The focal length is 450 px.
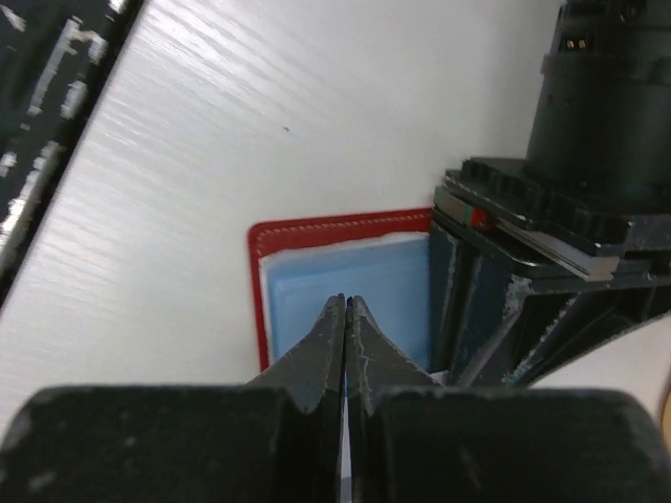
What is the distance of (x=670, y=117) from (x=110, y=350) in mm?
183

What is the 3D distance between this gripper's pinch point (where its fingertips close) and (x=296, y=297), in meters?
0.022

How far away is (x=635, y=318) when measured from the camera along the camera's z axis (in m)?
0.153

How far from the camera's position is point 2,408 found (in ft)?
0.465

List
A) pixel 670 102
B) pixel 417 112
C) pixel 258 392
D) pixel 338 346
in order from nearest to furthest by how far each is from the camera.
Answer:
pixel 258 392, pixel 338 346, pixel 670 102, pixel 417 112

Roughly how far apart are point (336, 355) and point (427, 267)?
9.1 cm

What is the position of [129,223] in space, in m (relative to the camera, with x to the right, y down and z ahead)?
(-0.066, -0.009, 0.147)

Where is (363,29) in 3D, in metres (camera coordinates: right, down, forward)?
(0.010, -0.081, 0.165)

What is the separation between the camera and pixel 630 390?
236 mm

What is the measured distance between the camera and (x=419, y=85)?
17.5 cm

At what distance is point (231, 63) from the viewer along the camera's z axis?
152 mm

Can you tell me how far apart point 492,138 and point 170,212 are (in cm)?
13.1

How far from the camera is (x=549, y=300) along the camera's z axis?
0.150 metres

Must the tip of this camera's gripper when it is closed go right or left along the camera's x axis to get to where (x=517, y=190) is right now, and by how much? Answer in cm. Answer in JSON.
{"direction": "right", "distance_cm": 5.5}

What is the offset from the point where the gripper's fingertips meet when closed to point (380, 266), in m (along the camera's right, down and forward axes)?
(0.014, -0.012, 0.021)

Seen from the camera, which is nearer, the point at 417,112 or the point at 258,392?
the point at 258,392

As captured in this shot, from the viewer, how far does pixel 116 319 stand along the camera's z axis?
0.149 metres

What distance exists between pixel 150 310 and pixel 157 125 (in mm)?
61

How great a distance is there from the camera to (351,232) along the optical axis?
0.173m

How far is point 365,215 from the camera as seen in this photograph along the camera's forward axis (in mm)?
173

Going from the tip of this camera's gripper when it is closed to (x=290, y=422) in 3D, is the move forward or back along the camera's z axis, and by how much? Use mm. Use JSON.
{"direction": "back", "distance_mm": 107}

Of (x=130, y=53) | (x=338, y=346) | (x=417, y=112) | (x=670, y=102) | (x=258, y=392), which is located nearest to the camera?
(x=258, y=392)

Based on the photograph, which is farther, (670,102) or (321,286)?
(321,286)

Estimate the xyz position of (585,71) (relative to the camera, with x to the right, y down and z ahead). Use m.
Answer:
(0.073, -0.053, 0.129)

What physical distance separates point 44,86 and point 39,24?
0.68 inches

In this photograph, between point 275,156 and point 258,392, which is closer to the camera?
point 258,392
